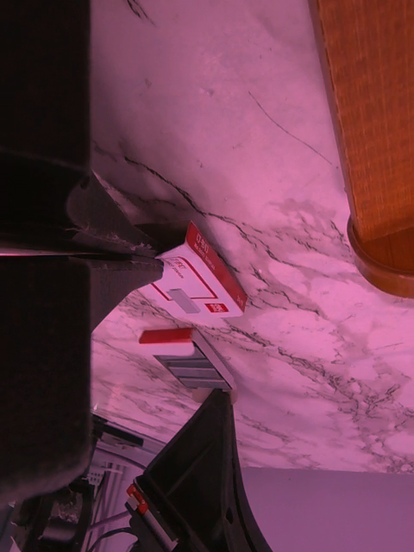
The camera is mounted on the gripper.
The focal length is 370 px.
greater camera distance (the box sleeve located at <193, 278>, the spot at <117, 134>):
The box sleeve located at <193, 278>.
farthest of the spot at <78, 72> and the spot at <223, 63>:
The spot at <223, 63>.
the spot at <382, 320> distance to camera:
0.190 metres.
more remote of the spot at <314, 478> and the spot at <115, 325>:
The spot at <314, 478>.
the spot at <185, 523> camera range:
0.237 metres.
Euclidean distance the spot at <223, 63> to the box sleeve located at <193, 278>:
0.083 metres.
